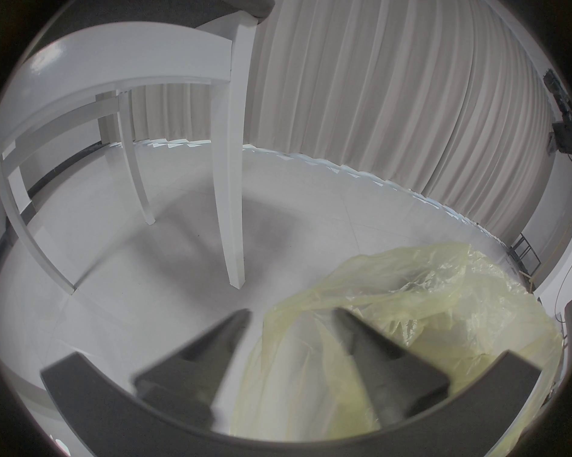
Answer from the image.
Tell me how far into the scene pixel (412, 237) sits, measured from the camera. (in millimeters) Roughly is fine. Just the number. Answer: 618
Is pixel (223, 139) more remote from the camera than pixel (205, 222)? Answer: No.
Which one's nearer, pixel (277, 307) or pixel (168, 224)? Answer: pixel (277, 307)
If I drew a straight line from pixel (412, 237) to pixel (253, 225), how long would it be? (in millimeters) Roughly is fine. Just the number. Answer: 719
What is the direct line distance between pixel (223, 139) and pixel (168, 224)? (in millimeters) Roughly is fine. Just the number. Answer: 430
